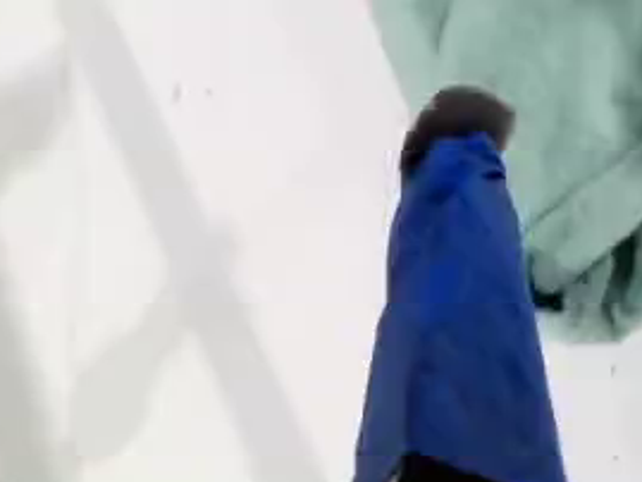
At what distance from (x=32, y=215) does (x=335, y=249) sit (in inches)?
8.79

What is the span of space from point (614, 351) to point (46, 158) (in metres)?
0.36

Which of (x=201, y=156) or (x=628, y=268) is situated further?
(x=201, y=156)

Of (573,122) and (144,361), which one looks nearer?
(573,122)

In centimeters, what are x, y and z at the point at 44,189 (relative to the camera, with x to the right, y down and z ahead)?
(-14.6, -2.7, 63.6)

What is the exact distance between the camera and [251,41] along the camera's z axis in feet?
1.74

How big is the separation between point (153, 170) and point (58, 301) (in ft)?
0.32

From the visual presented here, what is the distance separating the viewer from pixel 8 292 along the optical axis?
0.65 metres

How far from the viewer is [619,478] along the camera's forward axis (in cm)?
38.1

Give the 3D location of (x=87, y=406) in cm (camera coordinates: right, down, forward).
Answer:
(-11.6, 8.3, 59.7)

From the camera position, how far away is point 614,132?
0.38m

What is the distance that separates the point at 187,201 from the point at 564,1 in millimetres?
229

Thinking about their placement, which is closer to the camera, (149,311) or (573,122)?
(573,122)

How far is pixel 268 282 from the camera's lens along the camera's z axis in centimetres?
51.3

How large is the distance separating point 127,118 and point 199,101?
2.11 inches

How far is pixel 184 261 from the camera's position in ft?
1.81

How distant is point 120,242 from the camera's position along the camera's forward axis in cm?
58.8

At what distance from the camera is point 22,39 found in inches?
25.86

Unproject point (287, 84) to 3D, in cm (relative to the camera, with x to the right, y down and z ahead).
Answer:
(-1.4, -6.8, 51.2)

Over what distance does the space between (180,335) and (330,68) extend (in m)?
0.15

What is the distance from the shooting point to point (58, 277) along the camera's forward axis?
621 millimetres
